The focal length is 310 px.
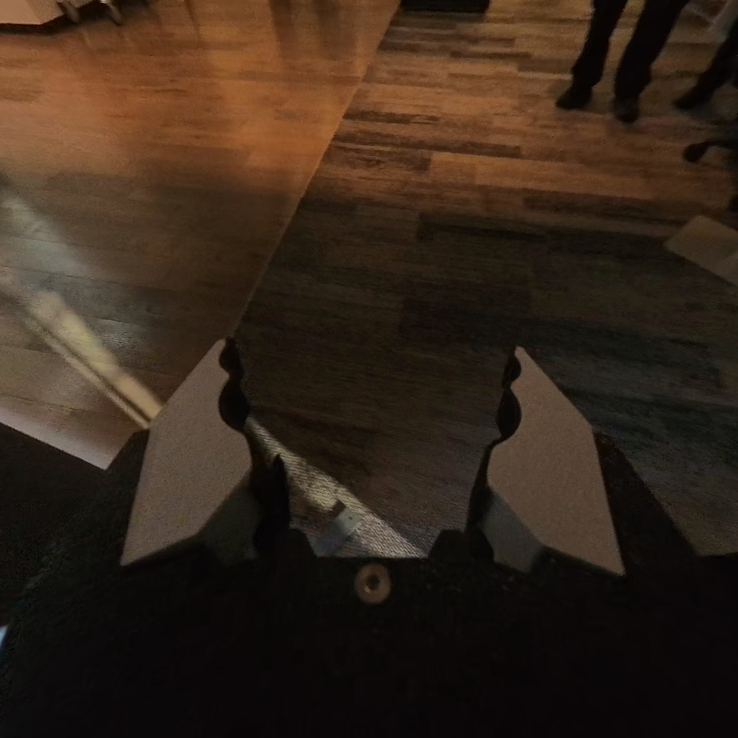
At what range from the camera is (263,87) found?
79.68 inches

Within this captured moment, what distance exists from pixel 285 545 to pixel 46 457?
0.991 meters

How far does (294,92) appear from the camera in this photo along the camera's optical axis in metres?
1.987

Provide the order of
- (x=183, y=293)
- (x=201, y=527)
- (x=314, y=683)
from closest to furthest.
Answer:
(x=314, y=683) < (x=201, y=527) < (x=183, y=293)

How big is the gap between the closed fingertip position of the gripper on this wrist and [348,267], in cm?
114.7

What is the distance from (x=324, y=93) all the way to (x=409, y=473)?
2.351 meters

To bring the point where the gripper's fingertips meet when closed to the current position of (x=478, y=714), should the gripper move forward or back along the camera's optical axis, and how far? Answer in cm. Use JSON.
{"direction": "back", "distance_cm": 11.4}

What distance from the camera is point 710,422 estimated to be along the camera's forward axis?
895 millimetres

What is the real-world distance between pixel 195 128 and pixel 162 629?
2440mm

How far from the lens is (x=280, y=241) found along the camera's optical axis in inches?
51.29

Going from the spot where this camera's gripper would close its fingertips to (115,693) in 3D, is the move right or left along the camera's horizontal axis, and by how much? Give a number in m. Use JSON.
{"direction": "left", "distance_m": 0.032}

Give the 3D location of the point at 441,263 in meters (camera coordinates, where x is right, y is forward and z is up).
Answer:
(0.287, 1.228, 0.417)

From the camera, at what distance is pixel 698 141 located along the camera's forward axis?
1620 millimetres

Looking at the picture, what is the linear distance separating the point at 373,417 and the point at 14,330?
1312mm

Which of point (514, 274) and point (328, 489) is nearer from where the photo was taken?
point (328, 489)

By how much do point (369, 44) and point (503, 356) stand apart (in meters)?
2.821

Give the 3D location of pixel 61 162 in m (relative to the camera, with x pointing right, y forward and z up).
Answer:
(-1.620, 1.630, 1.088)

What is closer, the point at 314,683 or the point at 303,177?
the point at 314,683

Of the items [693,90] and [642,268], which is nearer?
[642,268]

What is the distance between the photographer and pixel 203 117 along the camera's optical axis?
184.0 centimetres

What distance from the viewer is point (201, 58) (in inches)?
89.91

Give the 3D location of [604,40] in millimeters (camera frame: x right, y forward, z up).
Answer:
(1259, 1653, 1751)

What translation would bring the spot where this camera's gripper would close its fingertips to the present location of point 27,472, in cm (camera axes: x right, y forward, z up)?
(-68.8, 47.1, -22.3)

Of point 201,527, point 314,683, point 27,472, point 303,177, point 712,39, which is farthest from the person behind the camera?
point 712,39

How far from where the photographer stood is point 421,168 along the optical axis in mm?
1554

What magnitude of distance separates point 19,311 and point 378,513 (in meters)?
1.472

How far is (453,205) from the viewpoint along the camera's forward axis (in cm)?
140.8
